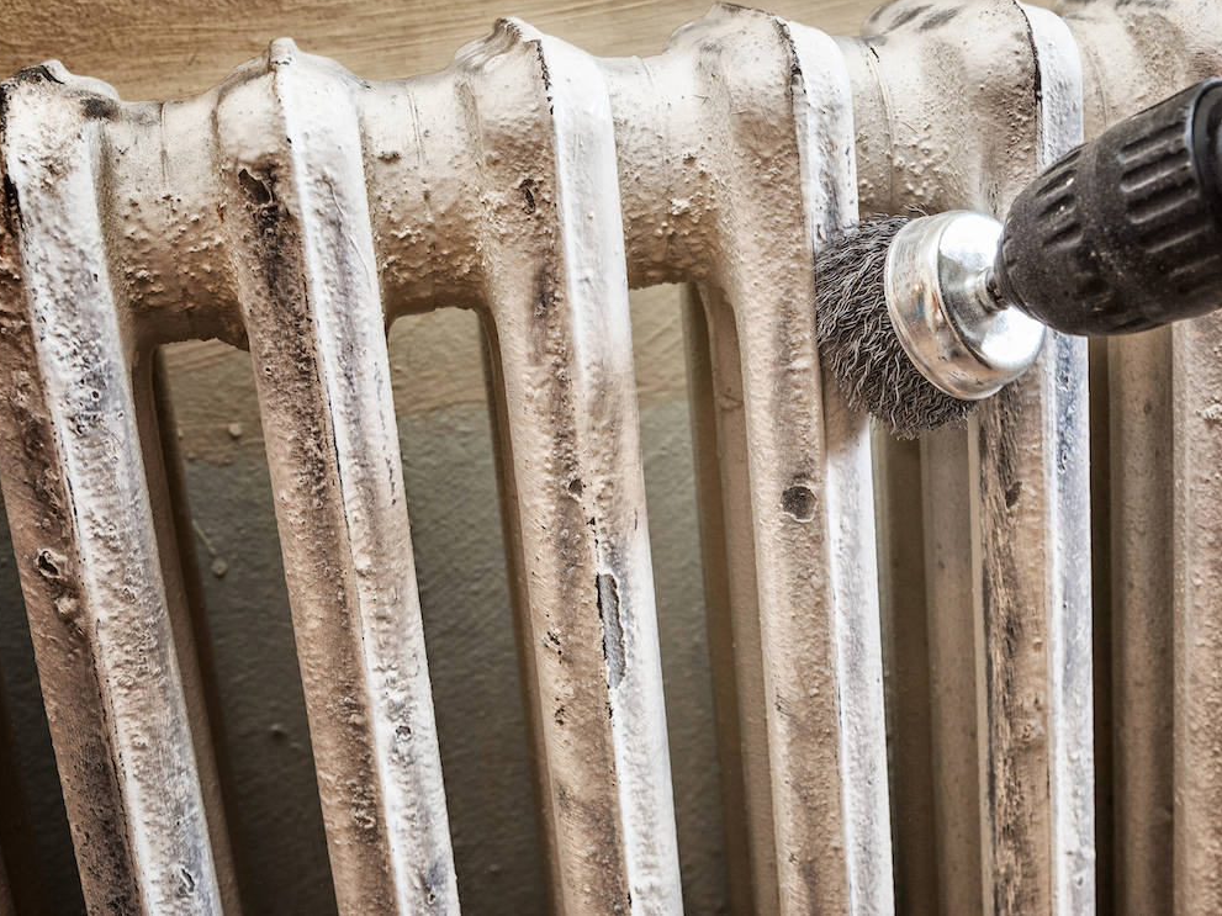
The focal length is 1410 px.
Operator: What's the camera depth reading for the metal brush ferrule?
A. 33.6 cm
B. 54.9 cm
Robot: A.
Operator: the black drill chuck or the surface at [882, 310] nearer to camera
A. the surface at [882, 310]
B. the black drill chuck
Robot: B.
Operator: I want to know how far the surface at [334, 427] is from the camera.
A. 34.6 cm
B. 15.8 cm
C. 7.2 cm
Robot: A.
